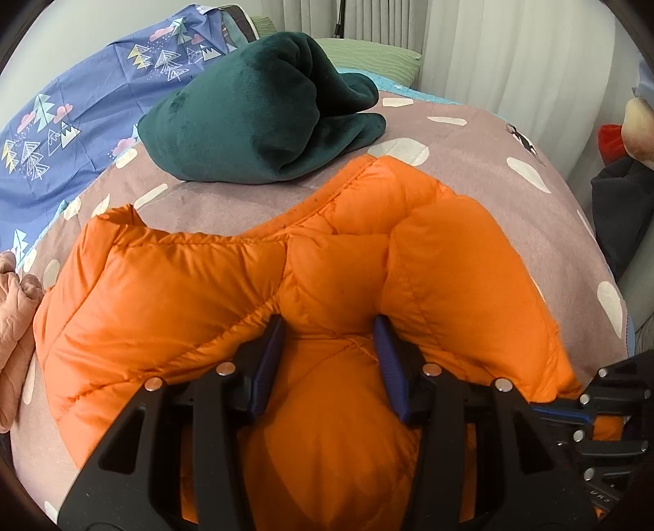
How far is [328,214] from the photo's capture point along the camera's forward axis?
0.127 m

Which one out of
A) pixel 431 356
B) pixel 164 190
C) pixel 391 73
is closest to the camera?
pixel 431 356

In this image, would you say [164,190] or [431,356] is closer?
[431,356]

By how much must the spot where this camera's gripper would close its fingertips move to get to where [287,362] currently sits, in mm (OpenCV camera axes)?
(-18, 10, -26)

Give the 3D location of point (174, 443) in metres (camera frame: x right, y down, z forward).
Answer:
(-0.047, 0.055, 0.050)

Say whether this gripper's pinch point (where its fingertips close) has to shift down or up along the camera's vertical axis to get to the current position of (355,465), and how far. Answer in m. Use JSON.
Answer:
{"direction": "down", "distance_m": 0.039}

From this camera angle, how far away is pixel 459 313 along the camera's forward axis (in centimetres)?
8.9

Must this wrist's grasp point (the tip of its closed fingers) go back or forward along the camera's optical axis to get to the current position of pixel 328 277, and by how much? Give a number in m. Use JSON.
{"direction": "back", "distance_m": 0.021}

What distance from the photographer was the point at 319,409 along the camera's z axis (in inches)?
3.41

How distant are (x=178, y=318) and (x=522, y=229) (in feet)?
0.829

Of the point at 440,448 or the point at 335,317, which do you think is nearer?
the point at 440,448

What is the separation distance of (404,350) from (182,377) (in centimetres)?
9.0

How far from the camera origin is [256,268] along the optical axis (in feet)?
0.361

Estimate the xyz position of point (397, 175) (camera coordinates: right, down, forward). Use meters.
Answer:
(0.036, -0.044, 0.123)

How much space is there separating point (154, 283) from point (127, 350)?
33 mm

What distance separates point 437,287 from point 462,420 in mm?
54

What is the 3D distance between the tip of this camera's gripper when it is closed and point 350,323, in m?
0.020

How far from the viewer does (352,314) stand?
0.113 metres

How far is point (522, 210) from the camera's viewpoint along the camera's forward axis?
0.187m

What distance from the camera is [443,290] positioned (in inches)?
3.66

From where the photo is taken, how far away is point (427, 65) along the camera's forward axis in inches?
26.99

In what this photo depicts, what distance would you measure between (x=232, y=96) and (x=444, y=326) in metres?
0.196

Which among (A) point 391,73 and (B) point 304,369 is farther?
(A) point 391,73

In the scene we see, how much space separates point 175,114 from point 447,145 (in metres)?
0.303

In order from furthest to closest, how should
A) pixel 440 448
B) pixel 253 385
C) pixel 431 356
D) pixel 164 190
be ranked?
pixel 164 190, pixel 431 356, pixel 253 385, pixel 440 448

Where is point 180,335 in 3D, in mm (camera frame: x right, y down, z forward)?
(-60, 30, 86)

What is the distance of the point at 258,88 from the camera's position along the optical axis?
0.140 meters
